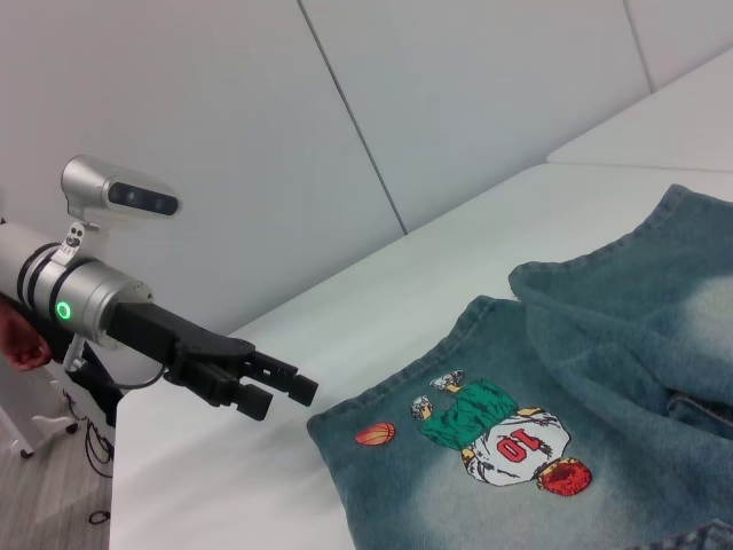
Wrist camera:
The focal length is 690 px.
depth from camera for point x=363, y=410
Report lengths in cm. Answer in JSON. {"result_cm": 51}
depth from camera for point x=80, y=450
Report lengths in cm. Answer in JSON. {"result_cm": 240}
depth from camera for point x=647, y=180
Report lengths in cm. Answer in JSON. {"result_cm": 67}
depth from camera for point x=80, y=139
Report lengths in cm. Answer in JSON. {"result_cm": 75}
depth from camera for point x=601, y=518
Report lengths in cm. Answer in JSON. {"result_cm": 32}
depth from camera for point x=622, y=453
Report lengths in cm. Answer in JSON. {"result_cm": 34}
